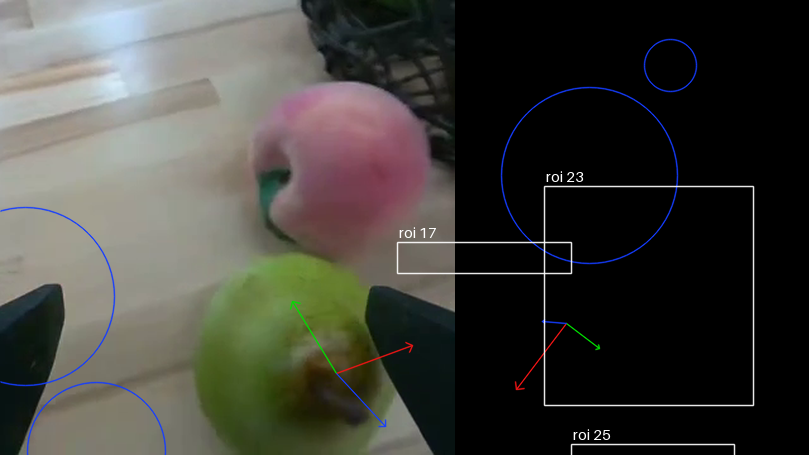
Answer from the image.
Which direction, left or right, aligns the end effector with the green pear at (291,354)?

right

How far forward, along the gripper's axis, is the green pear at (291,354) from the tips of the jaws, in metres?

0.005 meters

